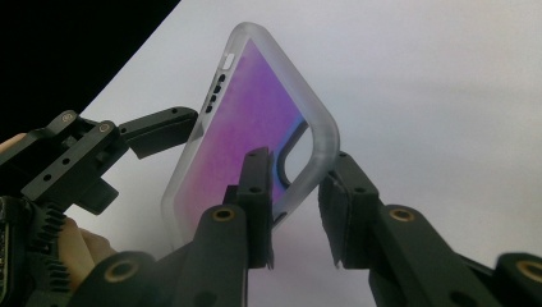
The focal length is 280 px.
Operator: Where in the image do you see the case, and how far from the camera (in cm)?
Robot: [256, 109], 12 cm
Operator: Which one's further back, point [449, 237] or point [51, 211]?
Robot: point [449, 237]
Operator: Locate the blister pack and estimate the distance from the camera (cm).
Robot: not in this picture
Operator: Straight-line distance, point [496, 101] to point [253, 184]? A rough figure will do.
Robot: 21 cm
